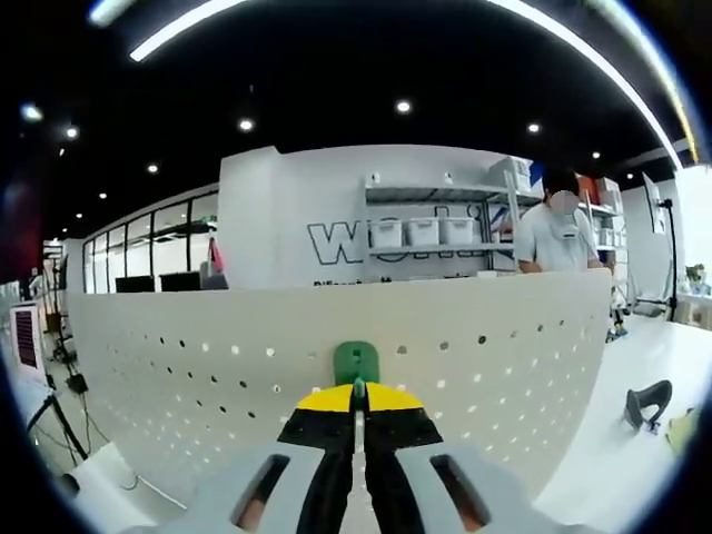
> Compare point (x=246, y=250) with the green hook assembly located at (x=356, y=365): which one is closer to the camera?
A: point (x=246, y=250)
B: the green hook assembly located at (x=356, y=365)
B
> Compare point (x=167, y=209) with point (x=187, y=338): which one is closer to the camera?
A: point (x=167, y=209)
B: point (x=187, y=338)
B
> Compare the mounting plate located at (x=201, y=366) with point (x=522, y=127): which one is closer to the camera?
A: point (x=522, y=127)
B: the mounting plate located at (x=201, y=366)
B
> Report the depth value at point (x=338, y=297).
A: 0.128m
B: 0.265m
A
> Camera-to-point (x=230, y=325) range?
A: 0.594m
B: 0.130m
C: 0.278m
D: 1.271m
B
